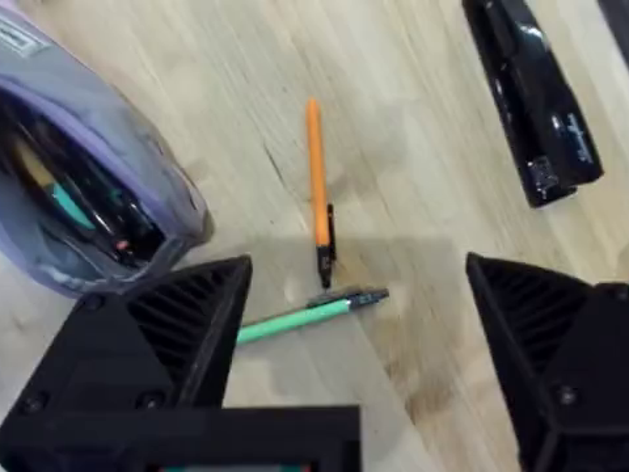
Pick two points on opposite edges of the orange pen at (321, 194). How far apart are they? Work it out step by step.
True size ≈ 14.5 cm
Edges: (316, 101), (327, 289)
Size in pixels = √((327 − 316)² + (289 − 101)²) = 188 px
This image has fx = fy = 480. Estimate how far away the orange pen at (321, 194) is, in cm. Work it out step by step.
Depth = focal length × true size ÷ size in pixels = 480 × 14.5 ÷ 188 = 37.0 cm
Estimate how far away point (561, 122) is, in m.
0.349
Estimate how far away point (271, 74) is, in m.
0.367
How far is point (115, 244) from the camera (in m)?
0.303
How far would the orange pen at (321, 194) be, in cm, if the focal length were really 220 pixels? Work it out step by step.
Depth = focal length × true size ÷ size in pixels = 220 × 14.5 ÷ 188 = 17.0 cm
